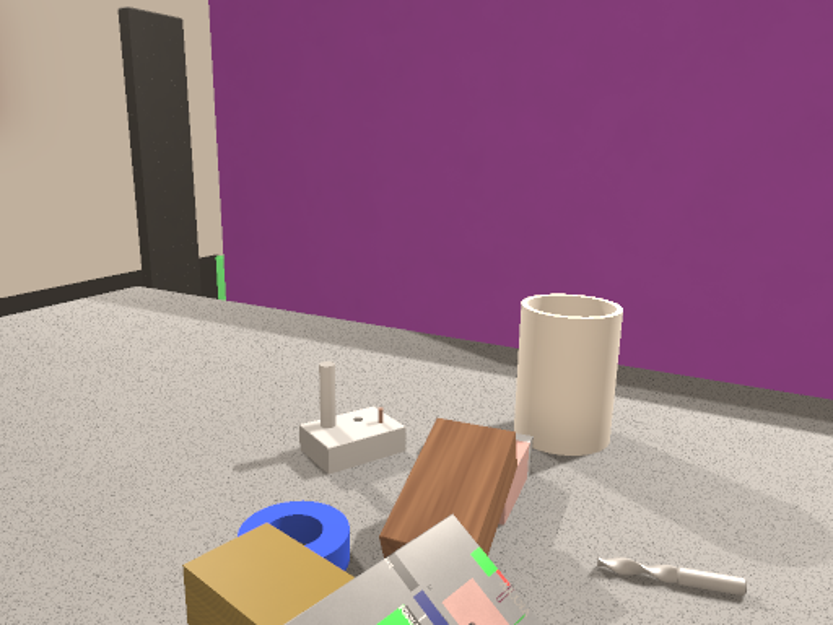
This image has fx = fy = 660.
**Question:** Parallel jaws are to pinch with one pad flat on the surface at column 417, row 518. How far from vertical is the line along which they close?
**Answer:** About 21 degrees

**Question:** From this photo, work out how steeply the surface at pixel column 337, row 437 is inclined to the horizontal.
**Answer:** About 2 degrees

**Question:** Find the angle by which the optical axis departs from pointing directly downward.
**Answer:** About 75 degrees

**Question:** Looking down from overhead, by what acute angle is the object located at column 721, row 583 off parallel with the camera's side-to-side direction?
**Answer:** About 15 degrees

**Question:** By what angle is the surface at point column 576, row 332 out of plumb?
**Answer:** About 0 degrees

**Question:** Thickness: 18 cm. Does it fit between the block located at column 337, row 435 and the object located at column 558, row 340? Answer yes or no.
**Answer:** No

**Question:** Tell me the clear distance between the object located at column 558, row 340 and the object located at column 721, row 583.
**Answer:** About 13 cm

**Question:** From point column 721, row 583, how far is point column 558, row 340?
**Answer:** About 19 cm

